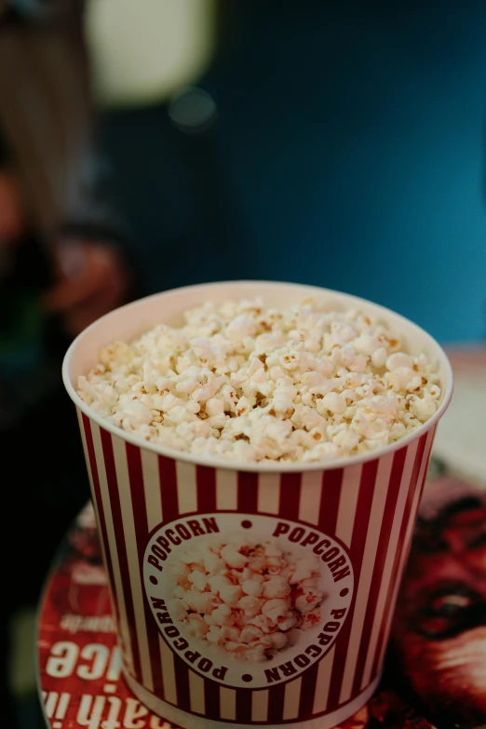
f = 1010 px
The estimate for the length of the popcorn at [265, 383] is 0.169 metres.
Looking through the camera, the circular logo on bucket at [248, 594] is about 0.444 metres away.
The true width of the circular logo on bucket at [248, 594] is 0.092 metres.
